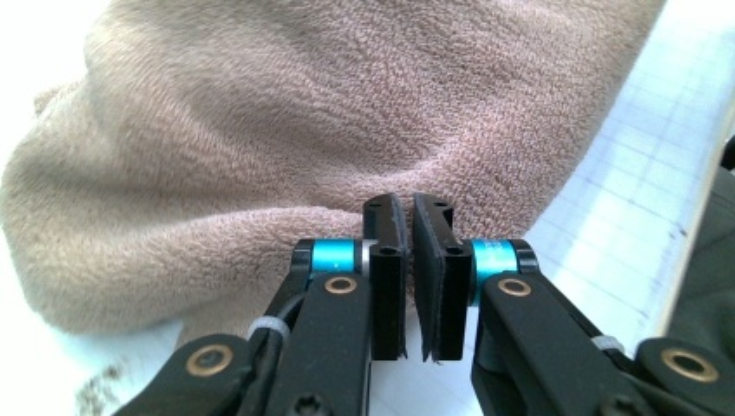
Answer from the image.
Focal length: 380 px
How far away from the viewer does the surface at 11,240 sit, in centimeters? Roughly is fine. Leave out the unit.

14

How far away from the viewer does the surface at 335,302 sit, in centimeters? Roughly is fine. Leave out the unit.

7

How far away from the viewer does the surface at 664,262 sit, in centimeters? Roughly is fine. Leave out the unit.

18

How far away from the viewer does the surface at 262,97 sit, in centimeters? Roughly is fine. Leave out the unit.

14

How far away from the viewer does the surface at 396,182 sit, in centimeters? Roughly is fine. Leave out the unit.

13

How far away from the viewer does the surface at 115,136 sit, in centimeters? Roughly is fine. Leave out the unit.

14

